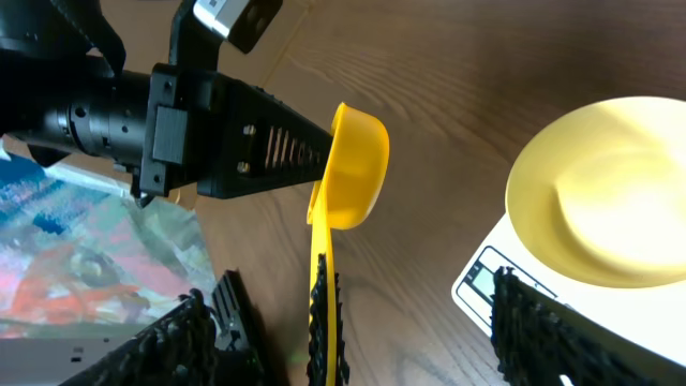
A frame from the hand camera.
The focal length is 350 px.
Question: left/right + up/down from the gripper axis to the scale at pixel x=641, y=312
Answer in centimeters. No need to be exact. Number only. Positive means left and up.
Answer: [-19, -9]

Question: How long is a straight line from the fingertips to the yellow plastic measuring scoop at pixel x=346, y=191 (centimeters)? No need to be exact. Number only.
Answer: 8

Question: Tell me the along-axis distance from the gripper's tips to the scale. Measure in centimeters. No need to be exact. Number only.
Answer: 10

